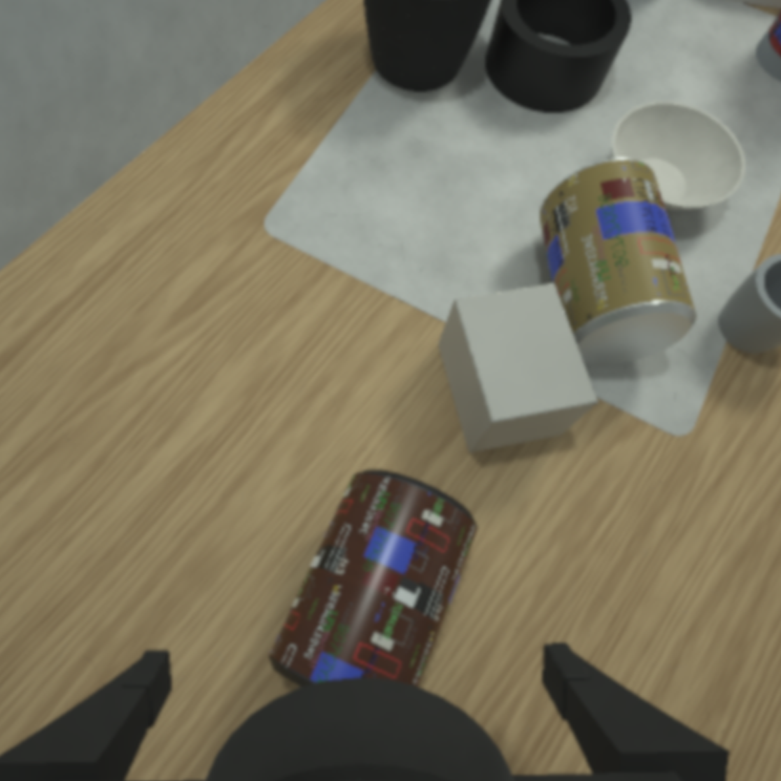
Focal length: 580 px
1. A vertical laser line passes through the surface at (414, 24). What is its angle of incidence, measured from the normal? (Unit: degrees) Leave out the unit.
84
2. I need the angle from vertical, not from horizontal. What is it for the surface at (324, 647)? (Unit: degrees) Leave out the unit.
69
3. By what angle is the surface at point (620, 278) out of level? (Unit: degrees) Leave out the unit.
28
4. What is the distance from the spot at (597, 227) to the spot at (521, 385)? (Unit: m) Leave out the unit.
0.112
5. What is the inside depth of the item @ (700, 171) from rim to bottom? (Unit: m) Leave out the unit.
0.028
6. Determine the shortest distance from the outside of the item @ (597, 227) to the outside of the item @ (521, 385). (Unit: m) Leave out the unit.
0.009
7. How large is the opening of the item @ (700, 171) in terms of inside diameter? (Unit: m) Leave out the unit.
0.091
